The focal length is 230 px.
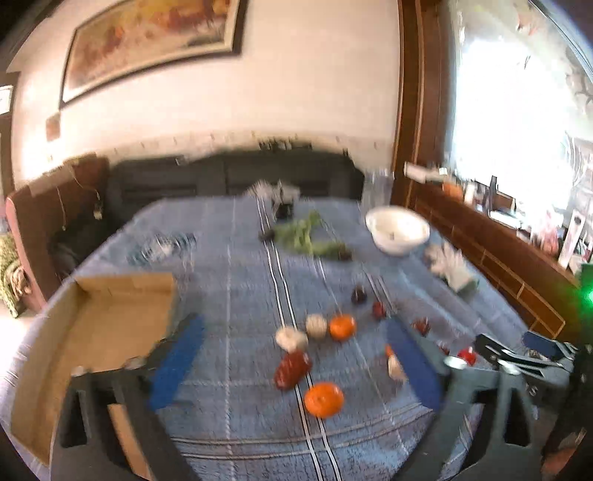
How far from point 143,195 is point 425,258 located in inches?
62.32

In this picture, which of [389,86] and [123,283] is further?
[389,86]

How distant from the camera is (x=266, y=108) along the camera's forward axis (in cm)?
135.3

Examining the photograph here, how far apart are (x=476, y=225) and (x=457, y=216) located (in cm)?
12.1

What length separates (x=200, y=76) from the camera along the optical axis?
117.9 cm

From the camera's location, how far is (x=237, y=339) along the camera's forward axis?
0.25 metres

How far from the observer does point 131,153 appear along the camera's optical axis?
1334 mm

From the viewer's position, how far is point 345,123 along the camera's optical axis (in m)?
1.43

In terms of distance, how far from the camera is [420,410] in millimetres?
167

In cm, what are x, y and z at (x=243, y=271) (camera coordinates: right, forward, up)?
(-8.7, 37.3, -3.6)

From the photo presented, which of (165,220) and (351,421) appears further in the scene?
(165,220)

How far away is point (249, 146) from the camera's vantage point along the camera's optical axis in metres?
1.42

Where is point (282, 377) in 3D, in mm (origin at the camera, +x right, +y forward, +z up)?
(-12, 195, -124)

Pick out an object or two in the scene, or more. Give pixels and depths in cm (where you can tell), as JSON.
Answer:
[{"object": "blue checked cloth", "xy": [229, 281], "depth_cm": 34.4}, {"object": "white bowl", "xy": [397, 229], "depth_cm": 51.6}, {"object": "cardboard box", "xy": [92, 332]}, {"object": "orange", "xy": [324, 400], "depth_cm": 16.8}]

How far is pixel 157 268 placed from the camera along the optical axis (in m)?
0.36

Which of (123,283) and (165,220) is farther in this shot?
(165,220)

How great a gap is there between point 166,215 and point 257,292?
42.0 centimetres

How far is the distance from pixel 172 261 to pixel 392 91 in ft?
5.99
